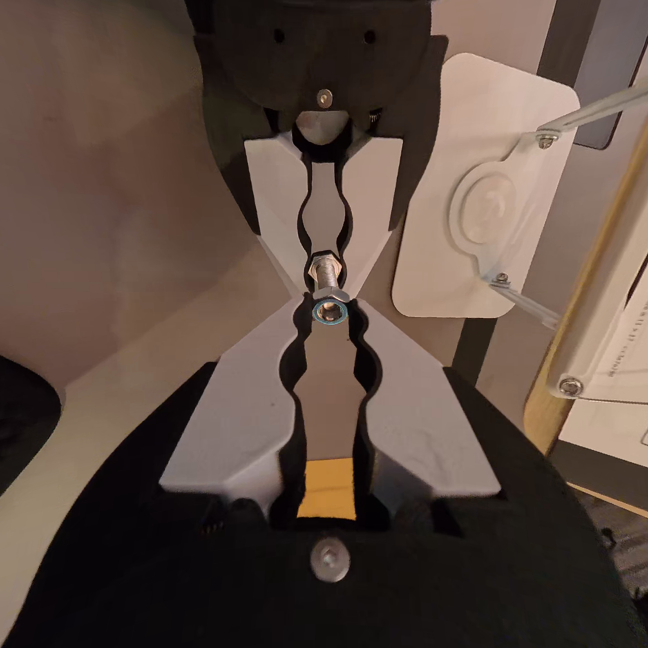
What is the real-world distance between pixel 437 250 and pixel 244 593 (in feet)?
1.084

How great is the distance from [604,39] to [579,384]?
0.336 m

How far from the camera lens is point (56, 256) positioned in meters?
0.245

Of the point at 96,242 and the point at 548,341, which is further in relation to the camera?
the point at 548,341

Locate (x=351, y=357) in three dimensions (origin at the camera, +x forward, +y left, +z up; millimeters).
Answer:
(352, -30, -37)

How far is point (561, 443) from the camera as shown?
8.27 inches

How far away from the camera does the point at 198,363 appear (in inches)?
12.02

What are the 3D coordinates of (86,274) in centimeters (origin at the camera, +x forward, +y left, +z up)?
(25.5, 18.1, 3.7)

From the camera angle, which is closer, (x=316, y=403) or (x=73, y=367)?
(x=73, y=367)

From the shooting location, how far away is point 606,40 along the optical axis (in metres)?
0.306

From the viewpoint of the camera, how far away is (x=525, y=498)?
60 millimetres

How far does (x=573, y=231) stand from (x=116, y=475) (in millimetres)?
470

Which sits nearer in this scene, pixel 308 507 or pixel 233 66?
pixel 233 66

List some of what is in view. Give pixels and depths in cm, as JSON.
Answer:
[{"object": "bolt", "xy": [325, 275], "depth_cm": 16.7}, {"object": "nut", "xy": [329, 311], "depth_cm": 14.9}, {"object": "paper sheet", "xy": [637, 302], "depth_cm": 17.6}]

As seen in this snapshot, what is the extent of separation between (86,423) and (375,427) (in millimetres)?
321

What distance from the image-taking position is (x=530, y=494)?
6.1 centimetres

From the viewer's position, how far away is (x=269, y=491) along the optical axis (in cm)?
6.9

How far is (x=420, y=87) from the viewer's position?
0.127m
